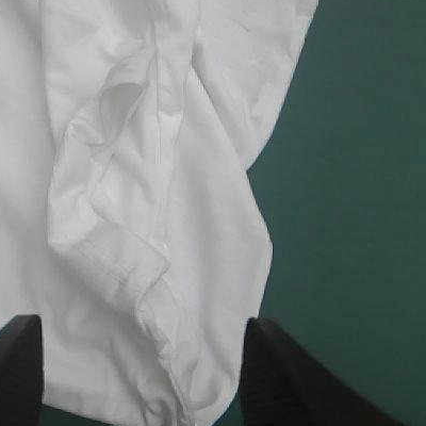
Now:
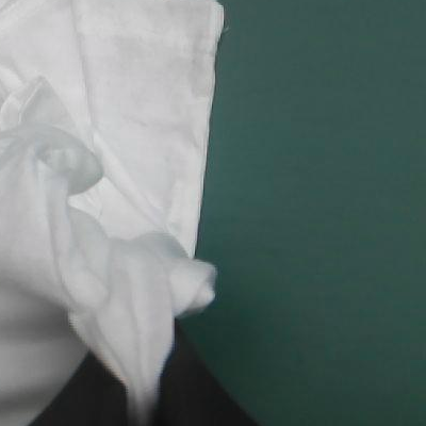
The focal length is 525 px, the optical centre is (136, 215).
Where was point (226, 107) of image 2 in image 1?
[324, 24]
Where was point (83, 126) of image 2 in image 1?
[197, 13]
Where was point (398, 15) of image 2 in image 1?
out of view
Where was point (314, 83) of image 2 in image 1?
[406, 20]
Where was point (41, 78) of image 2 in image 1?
out of view
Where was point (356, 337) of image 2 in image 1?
[386, 242]
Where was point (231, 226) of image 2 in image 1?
[304, 129]
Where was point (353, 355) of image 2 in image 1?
[380, 256]
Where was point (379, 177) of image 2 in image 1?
out of view
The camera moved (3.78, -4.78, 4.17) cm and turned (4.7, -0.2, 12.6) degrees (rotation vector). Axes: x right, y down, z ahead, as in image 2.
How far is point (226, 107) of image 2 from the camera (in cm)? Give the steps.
Match in image 1: (324, 24)
Lens distortion: small
Corrected for the turn = (324, 24) rotated by (-4.7, 0.2, -12.6) degrees = (280, 36)
Parallax in y = 36 - 107 = -71 px
Pixels from centre = 36 - 215 = -179 px
Depth = (focal length * move down - pixels from centre * move ahead) / parallax = (525 * (-4.78) - (-179) * 4.17) / (-71) = (-2509.5 - (-746.43)) / (-71) = -1763.07 / (-71) = 24.8 cm
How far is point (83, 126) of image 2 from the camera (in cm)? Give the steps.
Match in image 1: (197, 13)
Lens distortion: small
Corrected for the turn = (197, 13) rotated by (-4.7, 0.2, -12.6) degrees = (157, 52)
Parallax in x = 157 - 83 = 74 px
Pixels from centre = 157 - 136 = 21 px
Depth = (focal length * move right - pixels from centre * move ahead) / parallax = (525 * 3.78 - 21 * 4.17) / 74 = (1984.5 - 87.57) / 74 = 1896.93 / 74 = 25.6 cm
